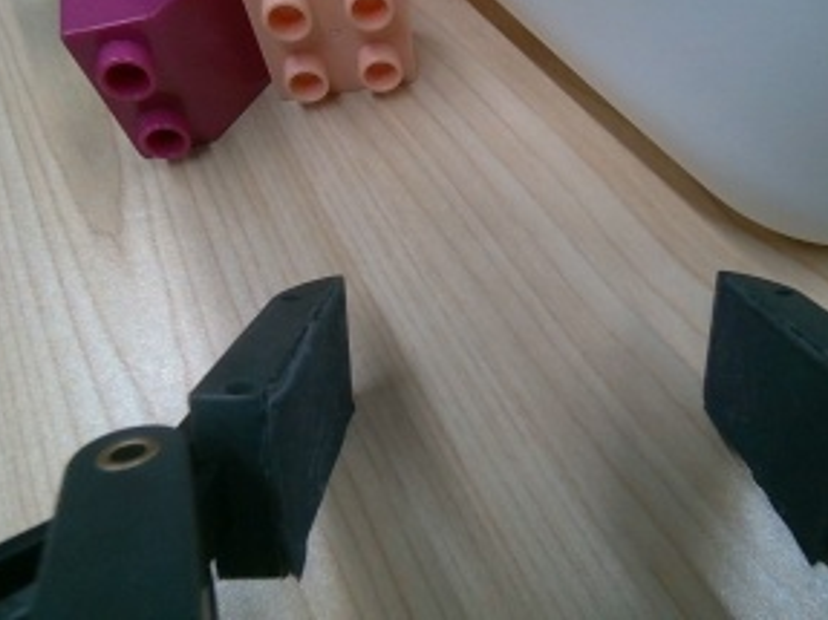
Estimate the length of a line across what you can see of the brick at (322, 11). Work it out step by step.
Physical size ≈ 3.0 cm
Edge pixels: (252, 17), (408, 5)
Size in the image = √((408 − 252)² + (17 − 5)²) = 156 px
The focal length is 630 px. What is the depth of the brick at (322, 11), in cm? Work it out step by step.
Depth = focal length × physical size / size in the image = 630 × 3.0 / 156 = 12.1 cm
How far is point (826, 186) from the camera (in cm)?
9.9
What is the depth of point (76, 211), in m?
0.127
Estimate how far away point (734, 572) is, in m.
0.093
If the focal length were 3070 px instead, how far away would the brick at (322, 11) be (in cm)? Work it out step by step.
Depth = focal length × physical size / size in the image = 3070 × 3.0 / 156 = 59.0 cm
